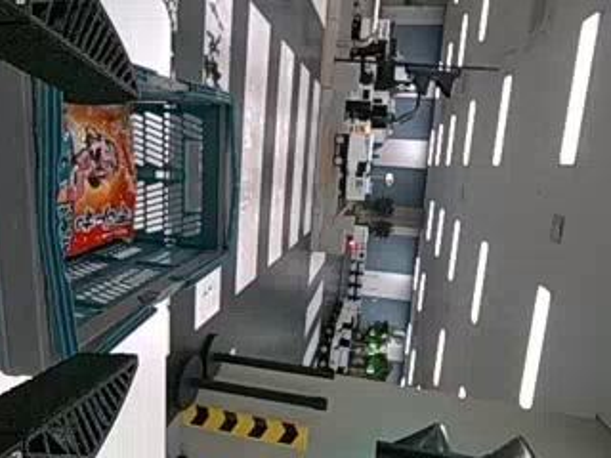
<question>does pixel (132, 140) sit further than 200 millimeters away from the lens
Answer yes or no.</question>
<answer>yes</answer>
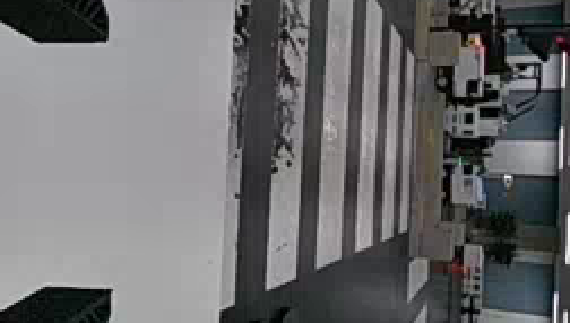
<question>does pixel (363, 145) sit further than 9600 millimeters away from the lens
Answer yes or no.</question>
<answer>no</answer>
